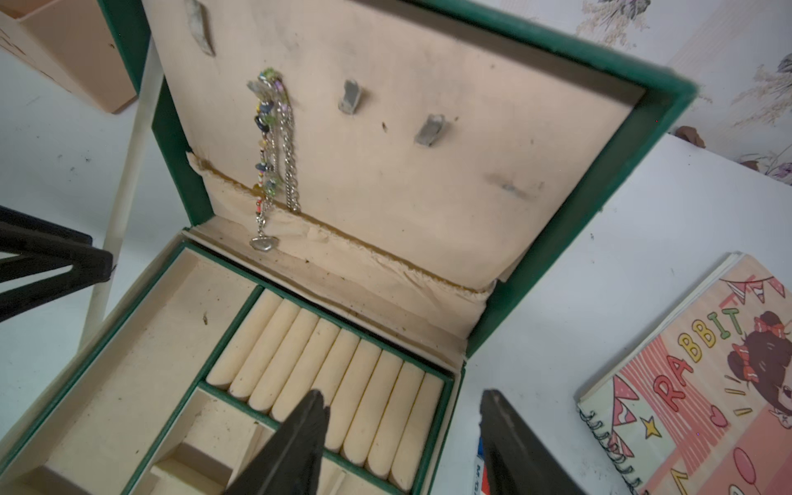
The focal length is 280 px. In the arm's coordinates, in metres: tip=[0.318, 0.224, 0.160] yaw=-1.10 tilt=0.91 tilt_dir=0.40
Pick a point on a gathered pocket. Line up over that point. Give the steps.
Gathered pocket: pixel (386, 258)
Spot straight below the gripper: (386, 396)
Offset right in the image ≈ -0.004 m
Offset up in the image ≈ 0.076 m
Image right, in the arm's axes = (cos(yaw), sin(yaw)) = (cos(-1.10), sin(-1.10)) = (0.454, -0.891)
Image up, in the arm's axes = (-sin(yaw), cos(yaw)) = (0.891, 0.454)
Move = offset right × image right + offset up × image up = -0.004 × (0.454, -0.891) + 0.076 × (0.891, 0.454) = (0.066, 0.038) m
New position = tip + move = (0.318, 0.224) + (0.066, 0.038) = (0.384, 0.262) m
Length of the move = √(0.066² + 0.038²) = 0.076 m
Lined up before moving (within 0.02 m)? 0.076 ≥ 0.02, so no
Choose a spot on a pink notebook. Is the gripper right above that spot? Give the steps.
Pink notebook: pixel (695, 386)
Spot straight below the gripper: (386, 396)
Offset right in the image ≈ 0.282 m
Offset up in the image ≈ 0.007 m
Image right, in the arm's axes = (cos(yaw), sin(yaw)) = (cos(-1.10), sin(-1.10)) = (0.454, -0.891)
Image up, in the arm's axes = (-sin(yaw), cos(yaw)) = (0.891, 0.454)
Move = offset right × image right + offset up × image up = 0.282 × (0.454, -0.891) + 0.007 × (0.891, 0.454) = (0.134, -0.248) m
New position = tip + move = (0.318, 0.224) + (0.134, -0.248) = (0.452, -0.024) m
Length of the move = √(0.134² + (-0.248)²) = 0.282 m
Lined up (within 0.02 m)? 0.282 ≥ 0.02, so no
